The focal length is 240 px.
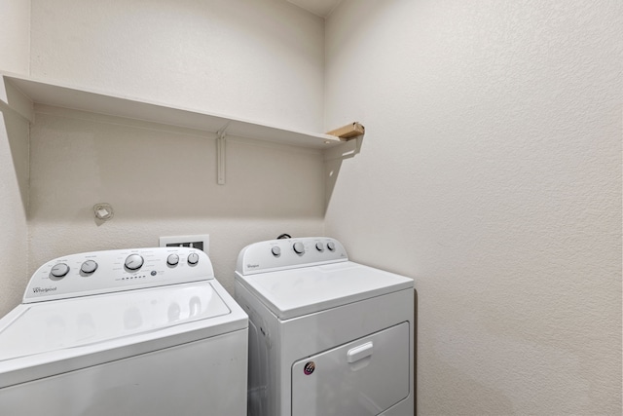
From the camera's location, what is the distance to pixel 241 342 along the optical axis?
71 centimetres

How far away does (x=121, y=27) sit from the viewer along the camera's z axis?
1.15 m

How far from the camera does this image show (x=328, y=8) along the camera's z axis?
67.1 inches

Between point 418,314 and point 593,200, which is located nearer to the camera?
point 593,200

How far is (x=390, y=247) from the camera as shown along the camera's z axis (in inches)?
49.7

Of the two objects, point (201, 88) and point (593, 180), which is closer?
point (593, 180)

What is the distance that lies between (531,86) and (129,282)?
1615 millimetres

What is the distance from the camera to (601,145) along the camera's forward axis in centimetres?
66

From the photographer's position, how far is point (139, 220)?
46.8 inches

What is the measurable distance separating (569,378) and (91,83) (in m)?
2.09

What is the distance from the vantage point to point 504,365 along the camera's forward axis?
0.84 m

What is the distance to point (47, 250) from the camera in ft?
3.33

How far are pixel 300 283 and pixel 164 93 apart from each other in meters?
1.18

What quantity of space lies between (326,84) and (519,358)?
183 cm

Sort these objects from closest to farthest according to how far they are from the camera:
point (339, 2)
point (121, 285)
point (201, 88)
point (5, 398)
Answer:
1. point (5, 398)
2. point (121, 285)
3. point (201, 88)
4. point (339, 2)

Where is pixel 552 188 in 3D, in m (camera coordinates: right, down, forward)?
(0.74, -0.06, 0.74)

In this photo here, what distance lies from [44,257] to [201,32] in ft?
4.36

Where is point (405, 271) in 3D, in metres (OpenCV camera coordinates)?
(0.46, 0.31, 1.18)

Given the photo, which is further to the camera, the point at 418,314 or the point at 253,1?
the point at 253,1

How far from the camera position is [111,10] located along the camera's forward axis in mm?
1139

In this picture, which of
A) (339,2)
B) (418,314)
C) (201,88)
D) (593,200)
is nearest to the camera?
(593,200)

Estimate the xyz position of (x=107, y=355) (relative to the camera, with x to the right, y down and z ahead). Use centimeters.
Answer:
(-47, 34, 56)

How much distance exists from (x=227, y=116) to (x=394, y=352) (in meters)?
1.30
